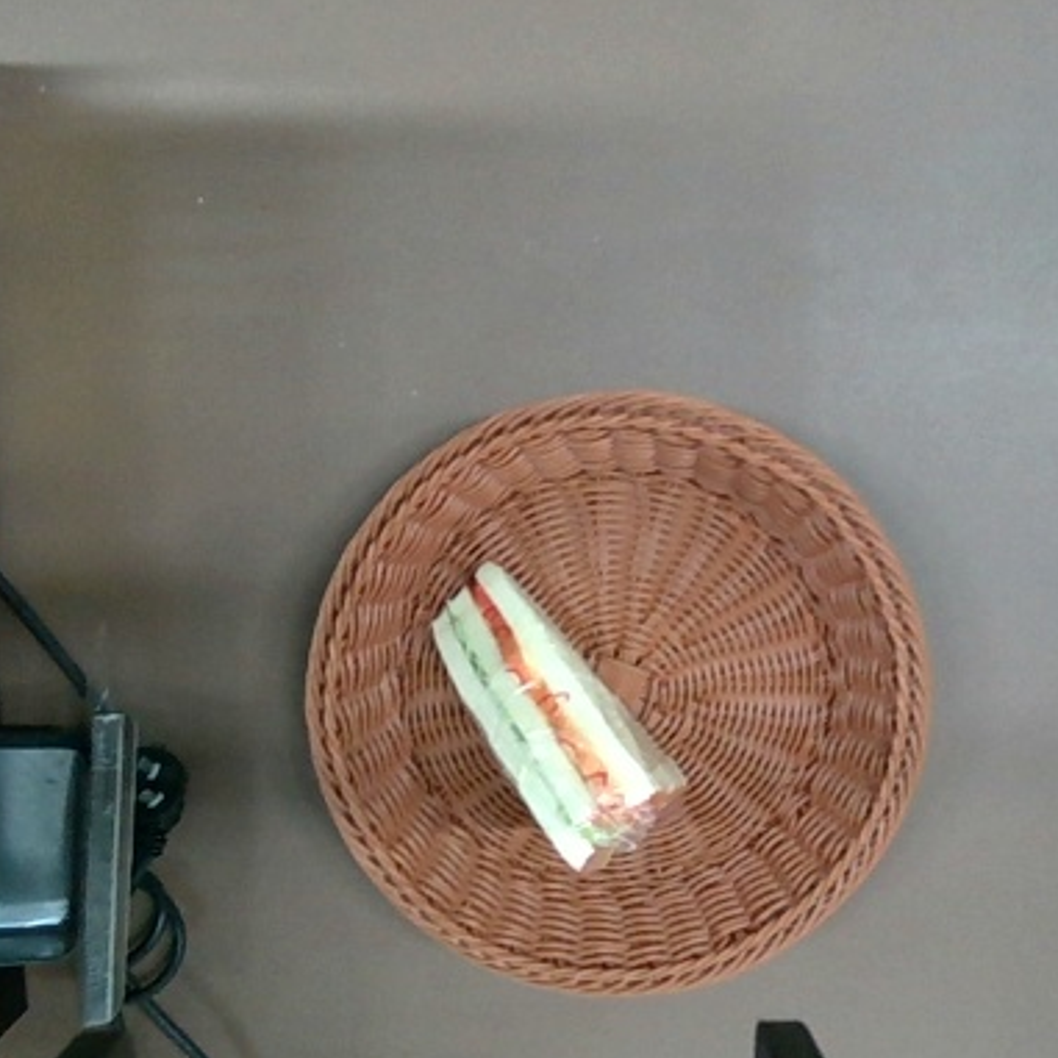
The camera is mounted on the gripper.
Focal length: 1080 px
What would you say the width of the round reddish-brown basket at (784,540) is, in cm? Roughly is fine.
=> about 29 cm
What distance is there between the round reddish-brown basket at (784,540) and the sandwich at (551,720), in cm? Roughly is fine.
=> about 15 cm
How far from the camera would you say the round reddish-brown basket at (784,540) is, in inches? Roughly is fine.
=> about 21 in
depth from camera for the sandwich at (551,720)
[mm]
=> about 466 mm
